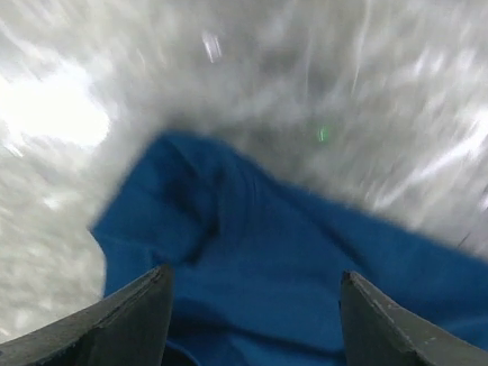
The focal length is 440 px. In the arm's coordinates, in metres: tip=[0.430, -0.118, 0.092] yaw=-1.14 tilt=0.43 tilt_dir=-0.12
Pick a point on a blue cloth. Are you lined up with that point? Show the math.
Blue cloth: pixel (260, 250)
Spot straight below the gripper: (227, 189)
Offset right in the image ≈ 0.015 m
Offset up in the image ≈ -0.035 m
Image right, in the arm's axes = (cos(yaw), sin(yaw)) = (cos(-1.14), sin(-1.14)) = (0.418, -0.909)
Image up, in the arm's axes = (-sin(yaw), cos(yaw)) = (0.909, 0.418)
Move = offset right * image right + offset up * image up = 0.015 * (0.418, -0.909) + (-0.035) * (0.909, 0.418) = (-0.026, -0.028) m
Goal = tip + move = (0.430, -0.118) + (-0.026, -0.028) = (0.404, -0.146) m
Distance to move = sqrt((-0.026)^2 + (-0.028)^2) = 0.038 m
Lined up (within 0.02 m)? 0.038 >= 0.02, so no
